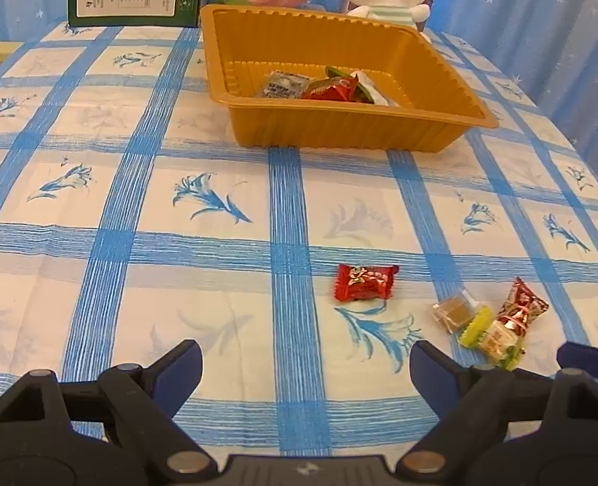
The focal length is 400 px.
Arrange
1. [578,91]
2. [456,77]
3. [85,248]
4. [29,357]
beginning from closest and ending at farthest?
[29,357] → [85,248] → [456,77] → [578,91]

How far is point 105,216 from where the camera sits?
262 millimetres

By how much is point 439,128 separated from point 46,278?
1.135 ft

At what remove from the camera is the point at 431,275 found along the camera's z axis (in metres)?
0.285

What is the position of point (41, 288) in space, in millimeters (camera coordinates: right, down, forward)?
(-162, 28, 214)

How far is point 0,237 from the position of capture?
228 mm

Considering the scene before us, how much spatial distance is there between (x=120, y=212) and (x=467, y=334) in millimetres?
253

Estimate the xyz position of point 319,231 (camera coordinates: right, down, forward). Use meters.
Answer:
(0.015, -0.009, 0.292)

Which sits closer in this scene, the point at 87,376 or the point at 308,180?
the point at 87,376

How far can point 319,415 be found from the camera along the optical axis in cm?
20.2

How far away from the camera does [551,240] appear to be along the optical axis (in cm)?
34.4

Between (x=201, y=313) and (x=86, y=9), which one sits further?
(x=86, y=9)

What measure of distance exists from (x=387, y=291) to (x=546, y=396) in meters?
0.168

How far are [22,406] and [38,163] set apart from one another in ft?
0.910

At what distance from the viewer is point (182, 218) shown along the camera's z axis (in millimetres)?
275

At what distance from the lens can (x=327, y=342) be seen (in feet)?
0.766

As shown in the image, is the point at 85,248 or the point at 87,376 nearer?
the point at 87,376

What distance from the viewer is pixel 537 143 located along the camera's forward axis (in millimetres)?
478

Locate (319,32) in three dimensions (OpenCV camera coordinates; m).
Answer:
(0.023, -0.250, 0.432)

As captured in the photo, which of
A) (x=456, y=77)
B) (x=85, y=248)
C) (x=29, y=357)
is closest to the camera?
(x=29, y=357)

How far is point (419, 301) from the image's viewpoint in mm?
267

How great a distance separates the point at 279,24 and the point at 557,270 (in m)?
0.392

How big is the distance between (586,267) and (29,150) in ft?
1.762
